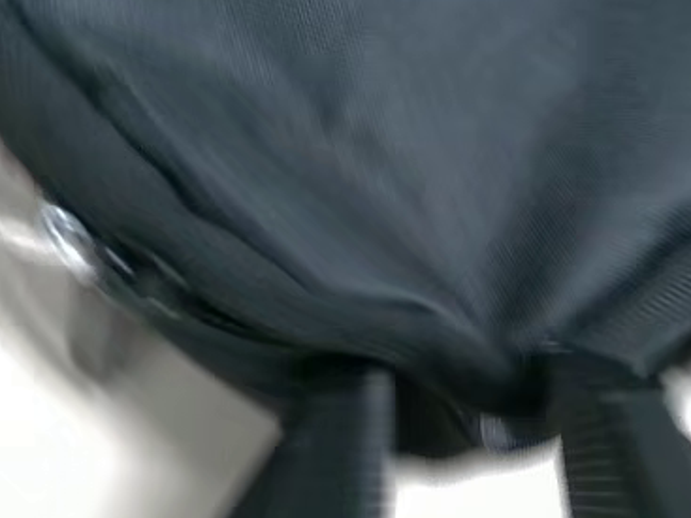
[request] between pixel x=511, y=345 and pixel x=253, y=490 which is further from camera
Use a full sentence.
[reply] Measured from the camera, the farther of pixel x=511, y=345 and pixel x=253, y=490 is pixel x=511, y=345.
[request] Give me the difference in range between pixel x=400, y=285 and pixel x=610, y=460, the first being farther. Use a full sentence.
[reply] How much farther pixel x=400, y=285 is than pixel x=610, y=460 from the camera: 27 millimetres.
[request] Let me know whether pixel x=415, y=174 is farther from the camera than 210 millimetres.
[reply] no
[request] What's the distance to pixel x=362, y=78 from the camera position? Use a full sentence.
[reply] In this image, the depth of pixel x=362, y=78 is roughly 116 millimetres.
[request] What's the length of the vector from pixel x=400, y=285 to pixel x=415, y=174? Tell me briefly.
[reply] Straight-line distance, pixel x=400, y=285 to pixel x=415, y=174: 22 millimetres.
